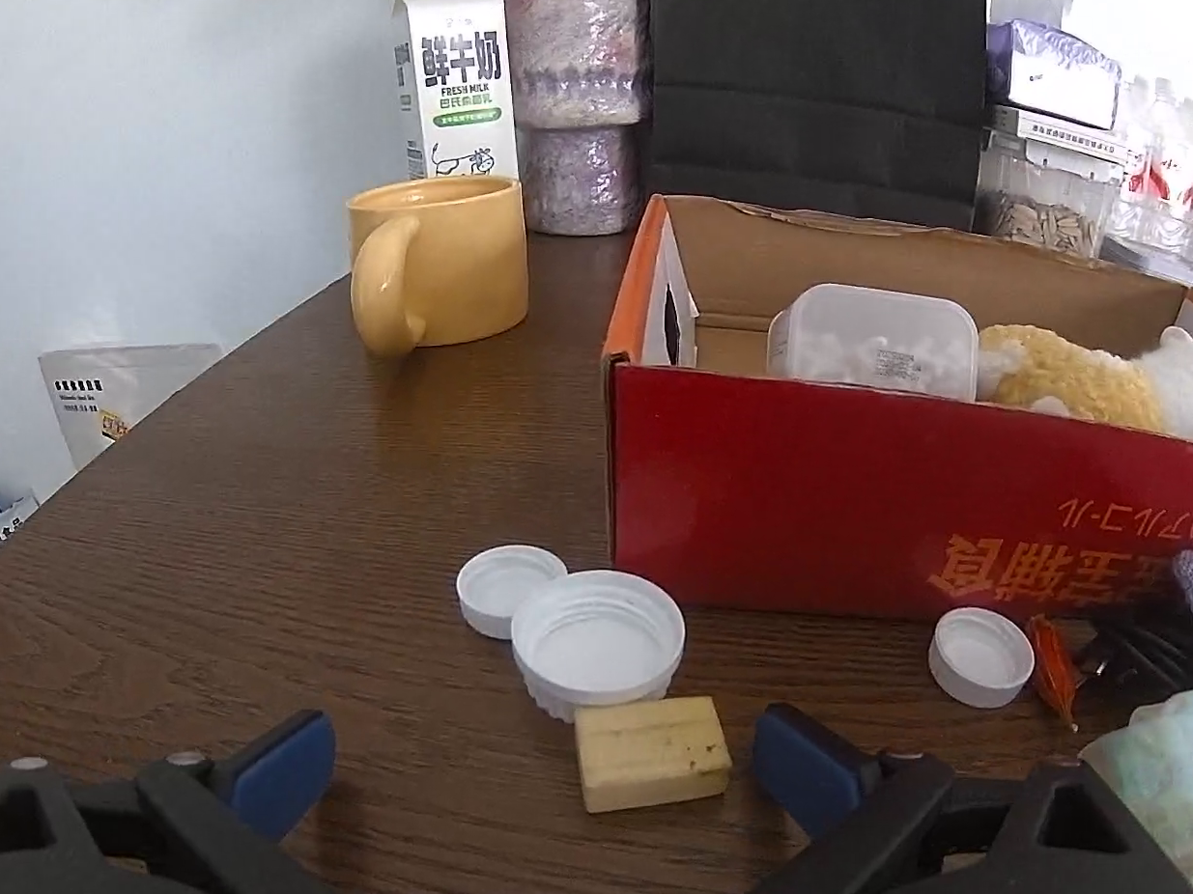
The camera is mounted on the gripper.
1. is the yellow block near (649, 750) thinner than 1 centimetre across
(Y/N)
N.
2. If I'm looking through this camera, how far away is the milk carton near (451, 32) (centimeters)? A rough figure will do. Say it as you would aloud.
Forty-two centimetres.
